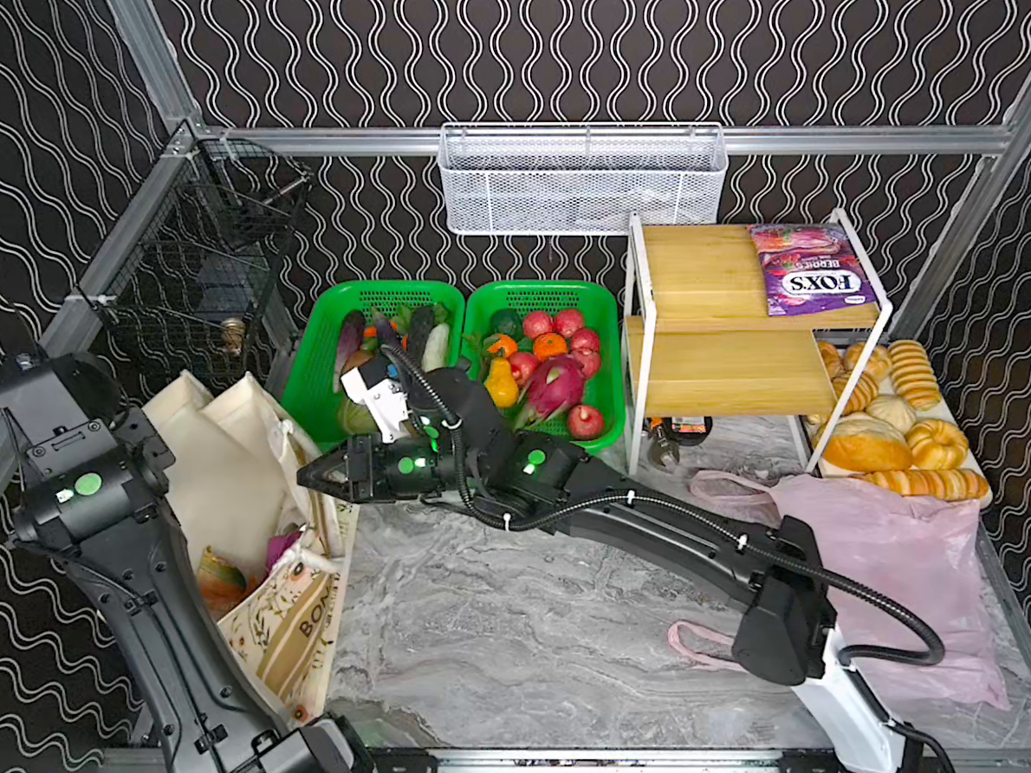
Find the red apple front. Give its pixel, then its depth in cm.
(584, 422), 103.5 cm
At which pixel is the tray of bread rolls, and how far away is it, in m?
(898, 432), 1.029 m
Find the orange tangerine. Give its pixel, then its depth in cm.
(548, 345), 113.5 cm
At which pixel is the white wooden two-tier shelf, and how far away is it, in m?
(697, 324), 0.783 m
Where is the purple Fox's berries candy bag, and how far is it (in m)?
(809, 267), 0.798 m
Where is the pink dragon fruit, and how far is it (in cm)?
(557, 382), 105.5 cm
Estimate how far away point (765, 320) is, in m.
0.79
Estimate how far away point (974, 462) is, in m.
1.03
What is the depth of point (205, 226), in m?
1.00
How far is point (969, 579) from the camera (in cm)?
90.0
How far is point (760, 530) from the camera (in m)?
0.53
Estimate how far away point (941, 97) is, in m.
0.92
